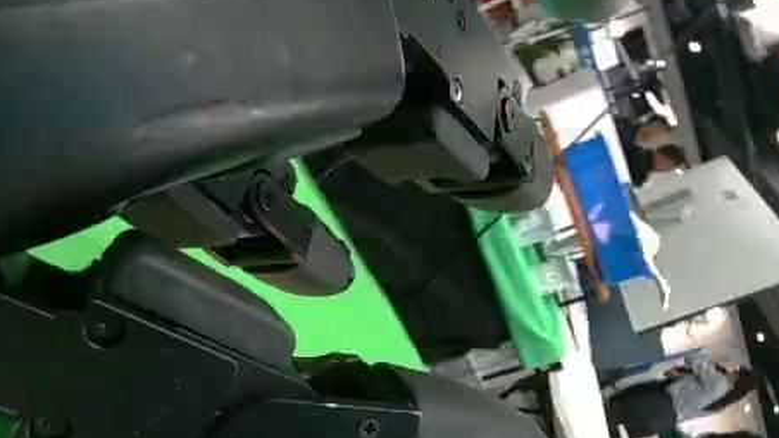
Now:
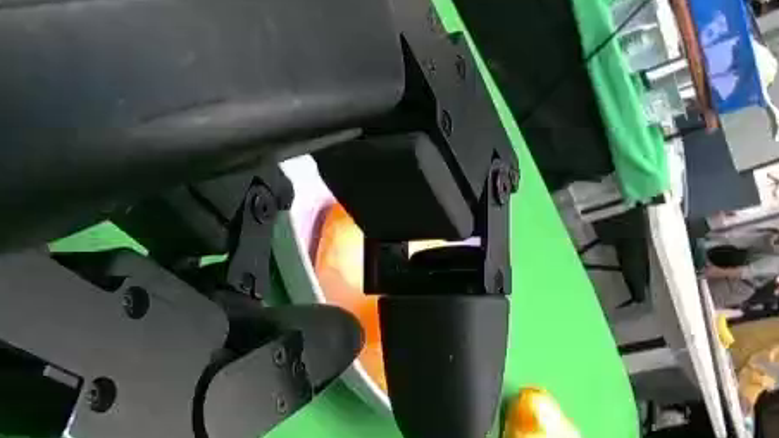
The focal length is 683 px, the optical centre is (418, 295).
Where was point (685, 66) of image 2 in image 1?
[578, 234]
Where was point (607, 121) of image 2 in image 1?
[500, 293]
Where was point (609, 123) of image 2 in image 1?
[502, 295]
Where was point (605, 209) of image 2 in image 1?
[506, 375]
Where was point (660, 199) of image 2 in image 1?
[558, 366]
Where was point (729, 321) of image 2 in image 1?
out of view
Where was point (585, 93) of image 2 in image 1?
[478, 267]
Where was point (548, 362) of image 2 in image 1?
out of view
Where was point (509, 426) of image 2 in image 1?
out of view
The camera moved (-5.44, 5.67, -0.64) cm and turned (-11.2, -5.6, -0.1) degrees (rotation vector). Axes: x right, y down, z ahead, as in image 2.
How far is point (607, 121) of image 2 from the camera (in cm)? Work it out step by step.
Same point in image 1: (500, 293)
Lens distortion: small
Without the rotation = (500, 293) rotated by (11.2, 5.6, 0.1) degrees = (571, 157)
Parallax in x = 571 - 607 = -36 px
Pixels from centre = 571 - 418 = 153 px
Depth = (focal length * move right - pixels from centre * move ahead) / parallax = (683 * (-5.44) - 153 * (-0.64)) / (-36) = (-3715.52 - (-97.92)) / (-36) = -3617.6 / (-36) = 100.5 cm
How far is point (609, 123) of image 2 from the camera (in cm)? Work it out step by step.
Same point in image 1: (502, 295)
Lens distortion: small
Without the rotation = (502, 295) rotated by (11.2, 5.6, 0.1) degrees = (573, 159)
Parallax in x = 573 - 609 = -36 px
Pixels from centre = 573 - 418 = 155 px
Depth = (focal length * move right - pixels from centre * move ahead) / parallax = (683 * (-5.44) - 155 * (-0.64)) / (-36) = (-3715.52 - (-99.2)) / (-36) = -3616.32 / (-36) = 100.5 cm
